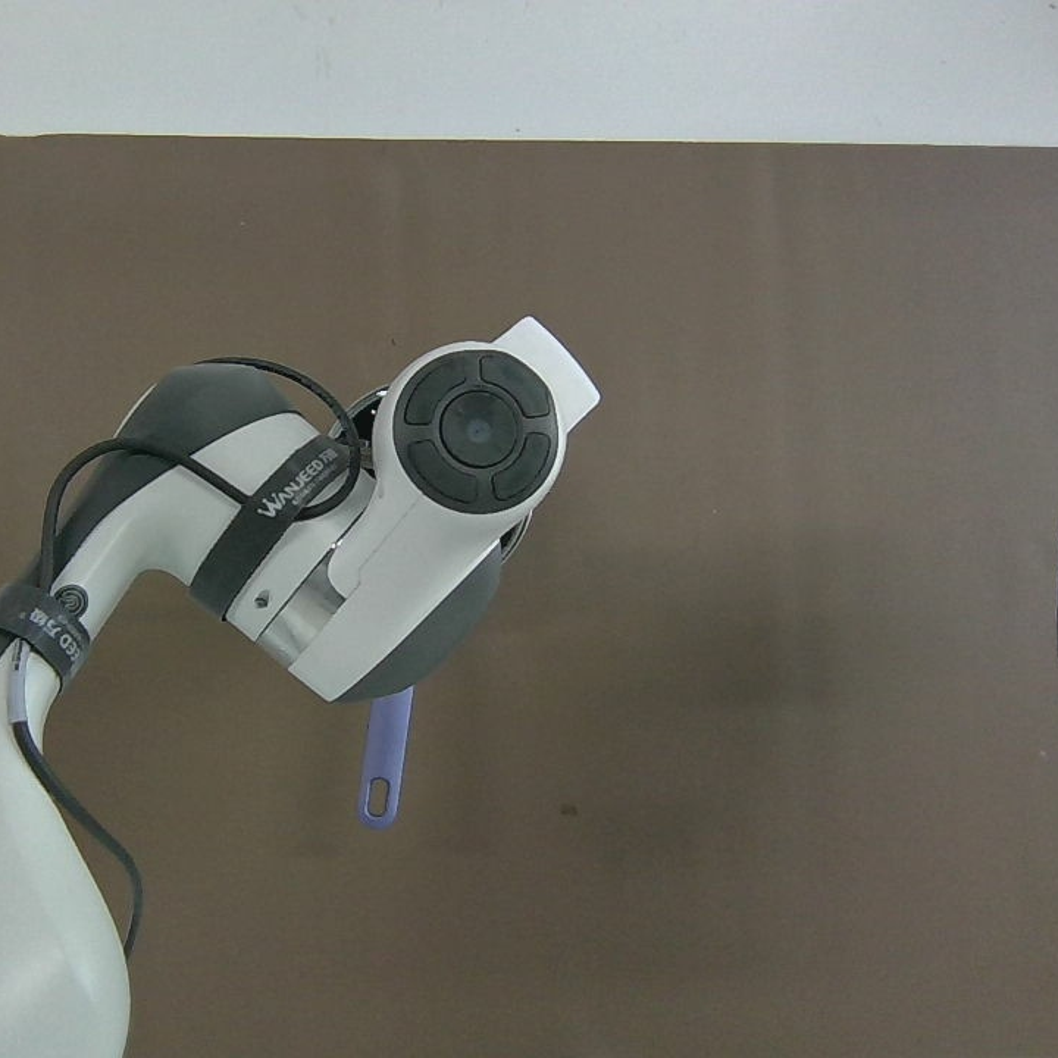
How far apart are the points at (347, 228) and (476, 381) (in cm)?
55.7
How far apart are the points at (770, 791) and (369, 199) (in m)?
0.631
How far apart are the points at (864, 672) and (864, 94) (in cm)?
53.7
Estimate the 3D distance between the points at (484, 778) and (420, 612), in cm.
44.5
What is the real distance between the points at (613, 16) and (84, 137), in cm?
51.4
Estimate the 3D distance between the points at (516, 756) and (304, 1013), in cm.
27.2
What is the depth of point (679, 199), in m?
0.929
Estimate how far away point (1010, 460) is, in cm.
89.3
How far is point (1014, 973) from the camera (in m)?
0.833
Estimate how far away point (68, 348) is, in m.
0.898
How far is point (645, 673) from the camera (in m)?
0.865
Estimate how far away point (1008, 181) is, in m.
0.930
